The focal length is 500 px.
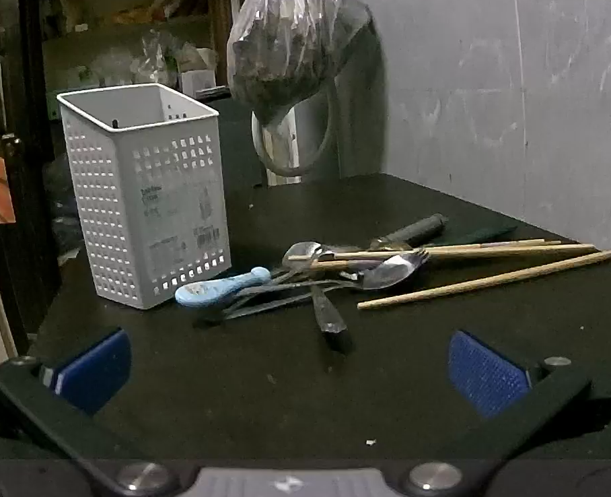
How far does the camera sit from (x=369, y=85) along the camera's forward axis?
2.842 ft

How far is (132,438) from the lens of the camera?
0.231 m

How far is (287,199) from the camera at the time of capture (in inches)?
29.25

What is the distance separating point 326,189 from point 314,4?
293 mm

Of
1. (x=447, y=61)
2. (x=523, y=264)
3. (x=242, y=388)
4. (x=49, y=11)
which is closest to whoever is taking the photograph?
(x=242, y=388)

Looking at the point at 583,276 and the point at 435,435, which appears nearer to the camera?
the point at 435,435

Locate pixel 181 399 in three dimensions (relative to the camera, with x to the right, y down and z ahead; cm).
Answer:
(-6.9, 8.5, 26.6)

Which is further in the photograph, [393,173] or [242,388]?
[393,173]

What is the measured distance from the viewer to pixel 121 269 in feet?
1.246

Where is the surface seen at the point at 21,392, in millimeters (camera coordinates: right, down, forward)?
(-48, 26, 73)

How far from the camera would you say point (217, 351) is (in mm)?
316

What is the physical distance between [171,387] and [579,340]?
248mm

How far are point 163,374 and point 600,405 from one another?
0.853 ft

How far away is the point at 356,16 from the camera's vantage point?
2.444 feet

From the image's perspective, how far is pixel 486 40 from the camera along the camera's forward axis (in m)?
0.519

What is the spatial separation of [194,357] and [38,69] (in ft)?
6.724

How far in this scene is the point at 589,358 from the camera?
0.255 meters

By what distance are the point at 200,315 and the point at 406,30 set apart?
550 millimetres

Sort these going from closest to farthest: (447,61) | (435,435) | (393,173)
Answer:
(435,435) → (447,61) → (393,173)

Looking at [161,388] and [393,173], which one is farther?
[393,173]

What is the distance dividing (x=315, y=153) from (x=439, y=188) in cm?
38.7

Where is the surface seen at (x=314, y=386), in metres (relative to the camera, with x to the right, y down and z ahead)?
(0.005, 0.076, 0.269)

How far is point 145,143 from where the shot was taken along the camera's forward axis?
356 mm
